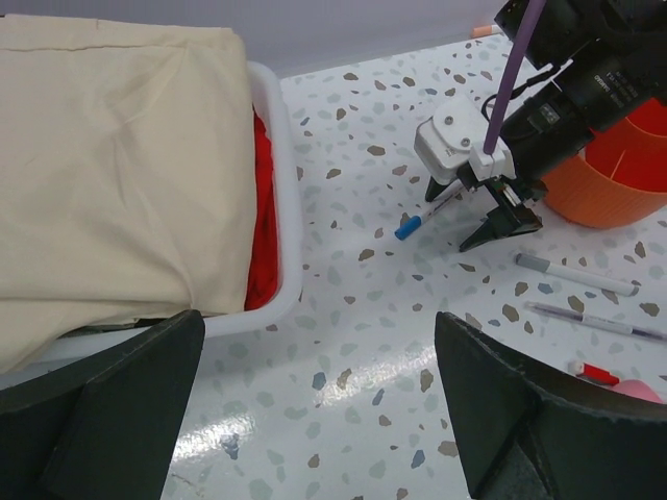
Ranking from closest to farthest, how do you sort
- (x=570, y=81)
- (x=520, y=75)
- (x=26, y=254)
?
(x=26, y=254)
(x=570, y=81)
(x=520, y=75)

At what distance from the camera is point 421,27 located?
1.926 feet

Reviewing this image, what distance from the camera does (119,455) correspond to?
0.091 metres

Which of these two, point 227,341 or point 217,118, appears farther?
point 227,341

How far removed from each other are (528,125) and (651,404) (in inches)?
10.94

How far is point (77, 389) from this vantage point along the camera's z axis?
7.9cm

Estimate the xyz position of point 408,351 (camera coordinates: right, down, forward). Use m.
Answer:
(0.063, 0.091, 0.375)

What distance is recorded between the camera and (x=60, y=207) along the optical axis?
253mm

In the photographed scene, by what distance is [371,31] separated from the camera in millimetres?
564

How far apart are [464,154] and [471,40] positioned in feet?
1.362

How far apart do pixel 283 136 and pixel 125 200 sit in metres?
0.142

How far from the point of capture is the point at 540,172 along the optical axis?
322 mm

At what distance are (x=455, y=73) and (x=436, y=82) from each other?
36 mm

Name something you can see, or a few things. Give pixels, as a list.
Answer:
- round orange plastic tub (615,177)

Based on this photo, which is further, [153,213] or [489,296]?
[489,296]

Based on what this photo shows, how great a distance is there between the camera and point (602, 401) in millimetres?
70

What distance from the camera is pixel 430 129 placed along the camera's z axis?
273 mm

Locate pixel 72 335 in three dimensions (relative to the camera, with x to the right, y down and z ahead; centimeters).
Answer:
(-17.4, 5.4, 26.1)
